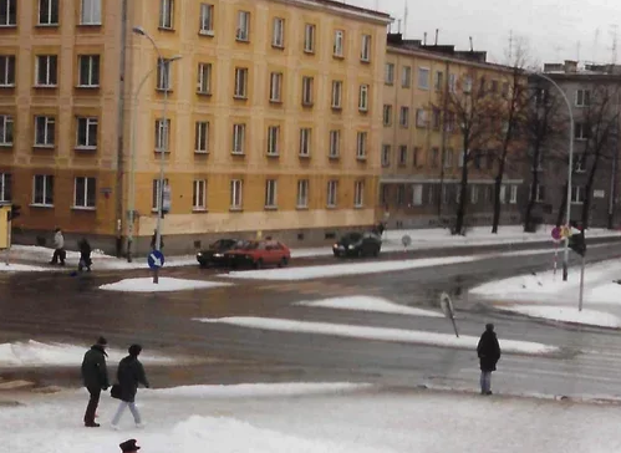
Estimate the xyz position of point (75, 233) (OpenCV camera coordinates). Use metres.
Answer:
(-10.29, 0.28, 61.76)

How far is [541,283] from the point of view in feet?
185

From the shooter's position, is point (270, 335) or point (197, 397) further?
point (270, 335)

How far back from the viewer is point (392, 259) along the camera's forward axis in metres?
68.0

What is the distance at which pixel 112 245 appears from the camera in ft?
199

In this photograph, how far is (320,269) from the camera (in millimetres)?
59556

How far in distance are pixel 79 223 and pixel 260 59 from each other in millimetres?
13019

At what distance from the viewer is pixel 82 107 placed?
2427 inches

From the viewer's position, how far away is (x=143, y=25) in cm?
6100

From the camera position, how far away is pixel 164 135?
6105 cm

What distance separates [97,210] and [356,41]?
2188cm

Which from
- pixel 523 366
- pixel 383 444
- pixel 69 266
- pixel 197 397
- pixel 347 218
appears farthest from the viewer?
pixel 347 218

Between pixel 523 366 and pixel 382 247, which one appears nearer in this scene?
pixel 523 366

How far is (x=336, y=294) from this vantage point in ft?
159

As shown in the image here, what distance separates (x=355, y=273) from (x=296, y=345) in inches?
929

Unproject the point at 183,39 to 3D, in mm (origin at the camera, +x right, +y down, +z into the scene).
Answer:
(-5643, -8300, 63396)

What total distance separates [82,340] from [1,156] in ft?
105

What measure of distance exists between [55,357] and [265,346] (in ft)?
19.1

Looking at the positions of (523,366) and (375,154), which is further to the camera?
(375,154)

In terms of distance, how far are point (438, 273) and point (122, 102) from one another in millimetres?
15282

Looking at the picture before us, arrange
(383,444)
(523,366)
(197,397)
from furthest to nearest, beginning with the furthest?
(523,366)
(197,397)
(383,444)

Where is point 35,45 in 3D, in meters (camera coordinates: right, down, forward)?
(-12.11, -7.98, 62.49)

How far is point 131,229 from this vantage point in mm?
59837
